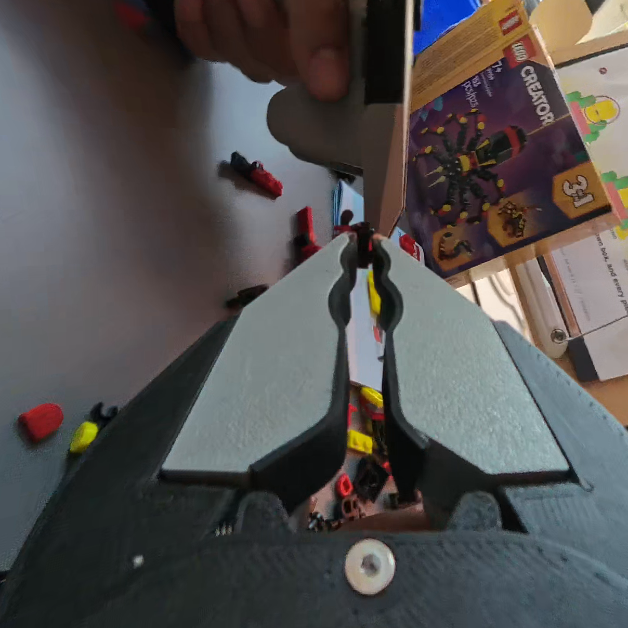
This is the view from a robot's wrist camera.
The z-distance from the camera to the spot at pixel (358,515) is 19.4 centimetres.
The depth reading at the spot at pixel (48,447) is 12.8 centimetres.
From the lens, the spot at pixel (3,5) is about 15.2 centimetres away.
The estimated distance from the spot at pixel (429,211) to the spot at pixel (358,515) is 23.3 centimetres.
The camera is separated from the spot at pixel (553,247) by 29.2 centimetres.
